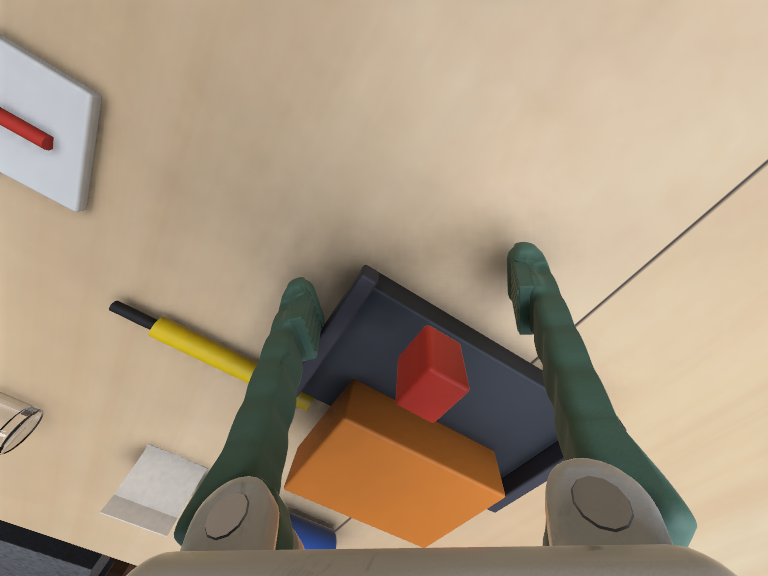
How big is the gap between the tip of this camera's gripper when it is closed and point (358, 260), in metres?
0.04

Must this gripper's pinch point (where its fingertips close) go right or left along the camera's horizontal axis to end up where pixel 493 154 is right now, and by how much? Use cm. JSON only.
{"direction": "right", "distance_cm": 4.1}

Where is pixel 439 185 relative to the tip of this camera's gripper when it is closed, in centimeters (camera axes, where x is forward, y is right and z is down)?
(-0.9, 1.6, -5.4)

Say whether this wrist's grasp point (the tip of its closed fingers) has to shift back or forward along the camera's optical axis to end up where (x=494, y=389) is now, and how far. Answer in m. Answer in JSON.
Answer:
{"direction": "forward", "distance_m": 0.026}

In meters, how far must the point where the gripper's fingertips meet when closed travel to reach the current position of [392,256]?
0.02

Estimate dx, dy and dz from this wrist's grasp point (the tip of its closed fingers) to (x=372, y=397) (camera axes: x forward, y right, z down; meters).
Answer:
(0.026, -0.021, 0.071)

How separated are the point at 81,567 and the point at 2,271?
1264 millimetres

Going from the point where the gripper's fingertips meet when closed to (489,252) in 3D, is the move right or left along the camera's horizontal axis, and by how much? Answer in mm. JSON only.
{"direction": "right", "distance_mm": 47}

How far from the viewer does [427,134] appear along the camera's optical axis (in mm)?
157

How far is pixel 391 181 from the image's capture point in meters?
0.17

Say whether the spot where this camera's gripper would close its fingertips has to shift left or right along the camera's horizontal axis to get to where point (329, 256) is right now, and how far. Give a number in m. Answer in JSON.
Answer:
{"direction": "left", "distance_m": 0.047}

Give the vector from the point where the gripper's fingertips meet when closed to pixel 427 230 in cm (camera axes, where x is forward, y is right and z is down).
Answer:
(0.3, 1.1, -3.3)

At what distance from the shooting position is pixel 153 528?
0.27 m

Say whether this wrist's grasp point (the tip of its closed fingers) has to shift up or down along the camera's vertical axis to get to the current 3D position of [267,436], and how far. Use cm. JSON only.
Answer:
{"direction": "down", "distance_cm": 4.5}

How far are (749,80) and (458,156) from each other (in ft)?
0.41

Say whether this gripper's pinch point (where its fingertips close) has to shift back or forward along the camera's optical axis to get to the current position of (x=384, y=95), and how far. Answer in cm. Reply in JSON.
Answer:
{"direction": "back", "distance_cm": 2.6}

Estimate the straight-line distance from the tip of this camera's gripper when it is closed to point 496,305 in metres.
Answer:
0.06

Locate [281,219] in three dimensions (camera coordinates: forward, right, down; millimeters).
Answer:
(184, -60, -40)

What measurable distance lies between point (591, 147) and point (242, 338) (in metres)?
0.24

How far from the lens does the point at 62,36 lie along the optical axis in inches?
5.89
